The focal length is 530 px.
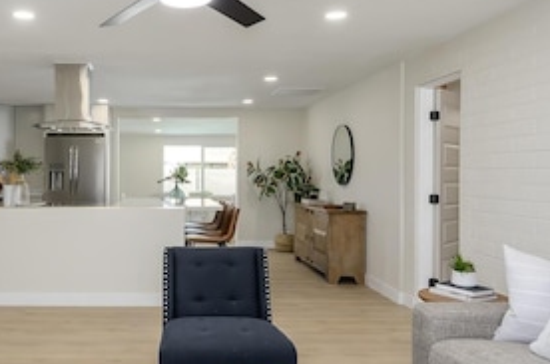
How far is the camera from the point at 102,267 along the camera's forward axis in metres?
4.96

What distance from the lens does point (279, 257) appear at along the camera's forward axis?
27.2ft

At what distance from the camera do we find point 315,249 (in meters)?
7.07

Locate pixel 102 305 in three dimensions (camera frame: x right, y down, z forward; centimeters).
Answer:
(-171, 121, 492)

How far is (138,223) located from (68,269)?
82 centimetres

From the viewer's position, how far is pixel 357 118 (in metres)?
6.76

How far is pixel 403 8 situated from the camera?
12.5 feet

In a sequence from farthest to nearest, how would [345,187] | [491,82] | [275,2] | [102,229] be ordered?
[345,187] → [102,229] → [491,82] → [275,2]

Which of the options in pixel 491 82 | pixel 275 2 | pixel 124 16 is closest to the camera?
pixel 124 16

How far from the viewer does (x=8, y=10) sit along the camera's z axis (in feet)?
11.0

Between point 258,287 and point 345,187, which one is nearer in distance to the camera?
point 258,287

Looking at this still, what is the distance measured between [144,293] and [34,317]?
3.51 ft

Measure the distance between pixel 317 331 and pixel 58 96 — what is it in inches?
133

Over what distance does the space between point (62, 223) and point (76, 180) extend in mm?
1496

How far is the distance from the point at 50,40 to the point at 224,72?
2.13 m

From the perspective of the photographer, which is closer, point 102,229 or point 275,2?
point 275,2

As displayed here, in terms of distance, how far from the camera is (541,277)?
9.20 ft

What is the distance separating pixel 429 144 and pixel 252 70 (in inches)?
76.9

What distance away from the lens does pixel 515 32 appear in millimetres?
3942

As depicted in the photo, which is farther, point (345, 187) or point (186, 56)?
point (345, 187)

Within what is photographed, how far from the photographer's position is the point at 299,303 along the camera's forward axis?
5490 mm

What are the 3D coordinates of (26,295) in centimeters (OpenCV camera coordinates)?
(-244, 112, 479)

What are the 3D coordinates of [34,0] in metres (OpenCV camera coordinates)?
(-1.58, -1.19, 3.18)
